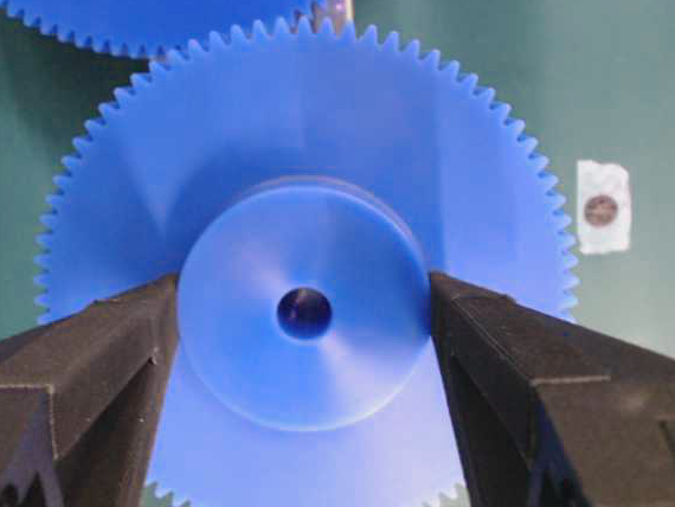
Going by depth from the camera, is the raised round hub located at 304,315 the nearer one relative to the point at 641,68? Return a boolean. true
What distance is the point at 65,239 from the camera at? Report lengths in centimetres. I'd say 15.6 cm.
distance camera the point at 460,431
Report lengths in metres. About 0.141 m.
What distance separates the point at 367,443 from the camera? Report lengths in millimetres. Somewhere near 164 mm.
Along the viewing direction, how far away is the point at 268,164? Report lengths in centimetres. Looks like 15.0 cm.
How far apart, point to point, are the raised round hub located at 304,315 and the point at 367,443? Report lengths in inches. Around 1.4 in.
